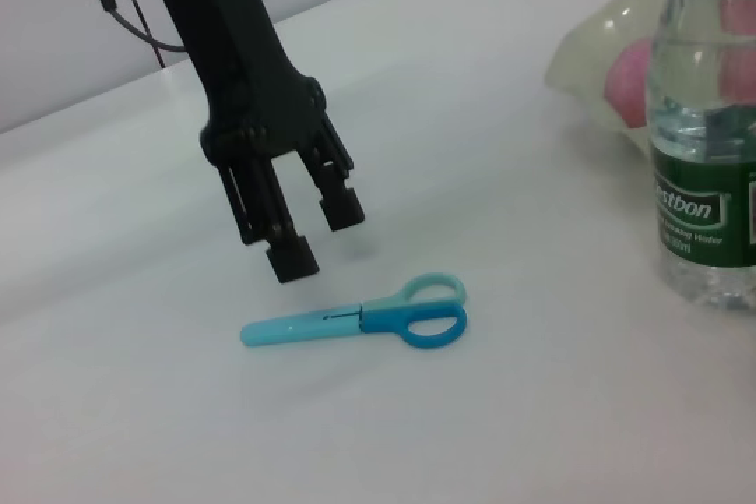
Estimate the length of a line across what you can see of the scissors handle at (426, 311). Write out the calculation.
Real span ≈ 5.3 cm
Edges: (362, 311), (464, 311)
Apparent span = 464 − 362 = 102 px
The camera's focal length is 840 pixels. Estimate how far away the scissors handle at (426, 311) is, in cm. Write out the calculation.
Depth = focal length × real span / apparent span = 840 × 5.3 / 102 = 43.6 cm
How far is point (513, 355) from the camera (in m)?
0.397
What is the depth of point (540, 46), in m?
0.656
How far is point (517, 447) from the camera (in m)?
0.354
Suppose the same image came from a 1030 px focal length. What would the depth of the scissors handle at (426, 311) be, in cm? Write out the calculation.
Depth = focal length × real span / apparent span = 1030 × 5.3 / 102 = 53.5 cm
